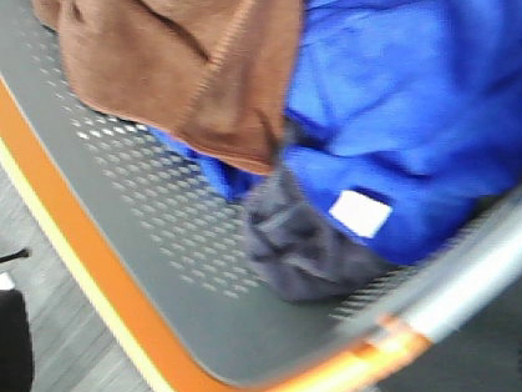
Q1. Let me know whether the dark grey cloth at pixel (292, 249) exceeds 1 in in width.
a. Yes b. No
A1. a. Yes

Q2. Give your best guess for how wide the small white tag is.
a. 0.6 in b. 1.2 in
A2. b. 1.2 in

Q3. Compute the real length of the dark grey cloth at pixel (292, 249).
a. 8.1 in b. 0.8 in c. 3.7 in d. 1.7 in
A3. c. 3.7 in

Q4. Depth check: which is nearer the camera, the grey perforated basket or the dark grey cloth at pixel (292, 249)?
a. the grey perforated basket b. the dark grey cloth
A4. a. the grey perforated basket

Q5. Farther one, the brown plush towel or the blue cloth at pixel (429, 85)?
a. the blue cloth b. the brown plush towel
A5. b. the brown plush towel

